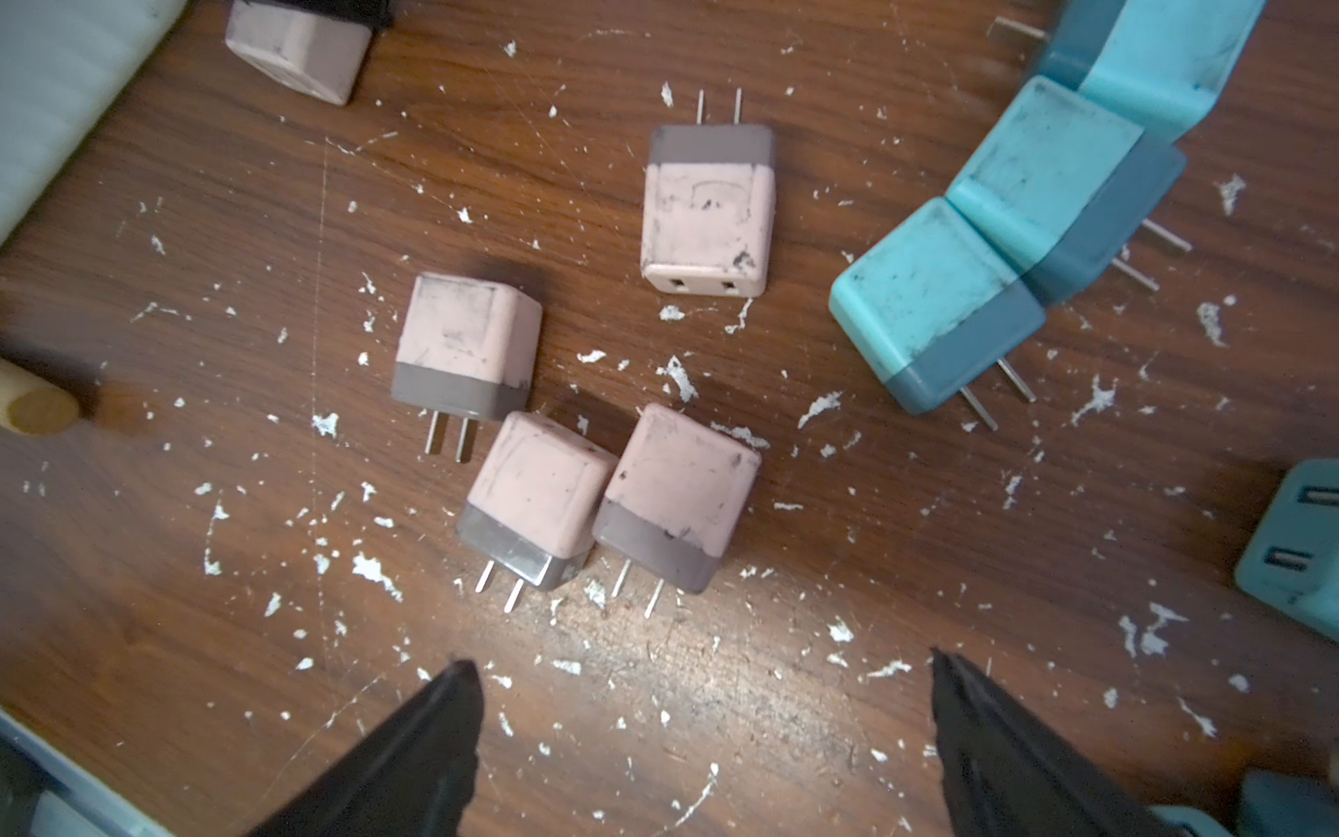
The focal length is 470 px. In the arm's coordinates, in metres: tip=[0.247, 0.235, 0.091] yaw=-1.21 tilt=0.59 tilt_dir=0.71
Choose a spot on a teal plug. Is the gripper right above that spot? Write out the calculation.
Teal plug: at (932, 306)
Spot straight below the gripper: (733, 593)
Gap right in the picture ≈ 0.059 m
Gap up in the picture ≈ 0.085 m
Picture right, in the arm's axes = (cos(yaw), sin(yaw)) = (cos(-1.21), sin(-1.21)) = (0.353, -0.936)
Picture up, in the arm's axes = (-sin(yaw), cos(yaw)) = (0.936, 0.353)
Move = gap right · picture right + gap up · picture up = 0.059 · (0.353, -0.936) + 0.085 · (0.936, 0.353) = (0.100, -0.025) m
Goal = tip + move = (0.247, 0.235) + (0.100, -0.025) = (0.347, 0.210) m
Length of the move = √(0.100² + (-0.025)²) = 0.103 m
Lined up (within 0.02 m)? 0.103 ≥ 0.02, so no
